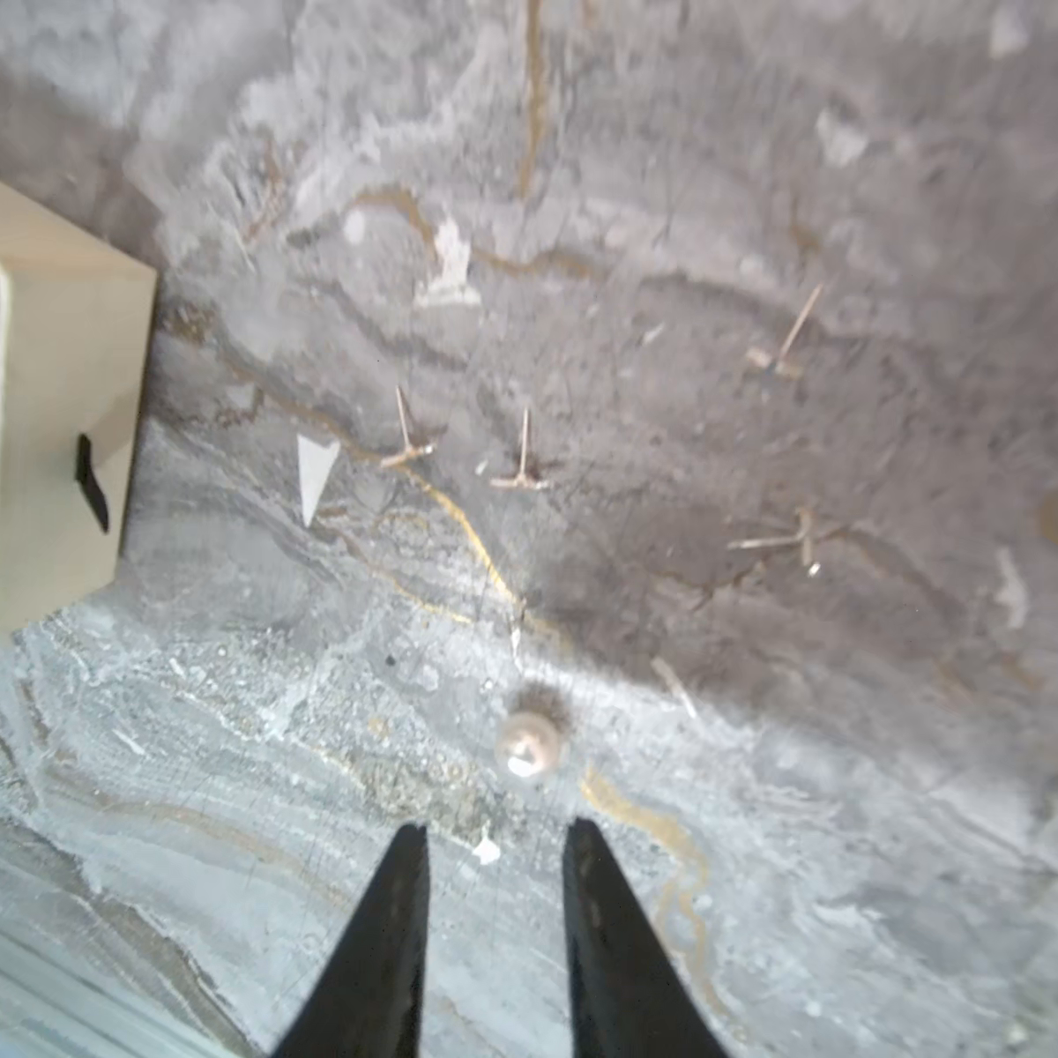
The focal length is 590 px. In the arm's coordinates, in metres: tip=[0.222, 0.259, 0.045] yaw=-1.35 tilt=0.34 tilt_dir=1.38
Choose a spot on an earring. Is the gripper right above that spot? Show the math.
Earring: at (529, 742)
Going straight down, the gripper lands at: (556, 723)
Offset right in the image: about -0.006 m
Offset up in the image: about -0.006 m
Image right, in the arm's axes = (cos(yaw), sin(yaw)) = (cos(-1.35), sin(-1.35)) = (0.219, -0.976)
Image up, in the arm's axes = (-sin(yaw), cos(yaw)) = (0.976, 0.219)
Move = offset right * image right + offset up * image up = -0.006 * (0.219, -0.976) + (-0.006) * (0.976, 0.219) = (-0.007, 0.005) m
Goal = tip + move = (0.222, 0.259) + (-0.007, 0.005) = (0.215, 0.264) m
Distance to move = sqrt((-0.007)^2 + 0.005^2) = 0.009 m
Lined up (within 0.02 m)? 0.009 < 0.02, so yes
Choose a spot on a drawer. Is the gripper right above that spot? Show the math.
Drawer: at (66, 412)
Going straight down, the gripper lands at: (556, 723)
Offset right in the image: about -0.093 m
Offset up in the image: about 0.060 m
Image right, in the arm's axes = (cos(yaw), sin(yaw)) = (cos(-1.35), sin(-1.35)) = (0.219, -0.976)
Image up, in the arm's axes = (-sin(yaw), cos(yaw)) = (0.976, 0.219)
Move = offset right * image right + offset up * image up = -0.093 * (0.219, -0.976) + 0.060 * (0.976, 0.219) = (0.038, 0.104) m
Goal = tip + move = (0.222, 0.259) + (0.038, 0.104) = (0.260, 0.363) m
Distance to move = sqrt(0.038^2 + 0.104^2) = 0.111 m
Lined up (within 0.02 m)? 0.111 >= 0.02, so no
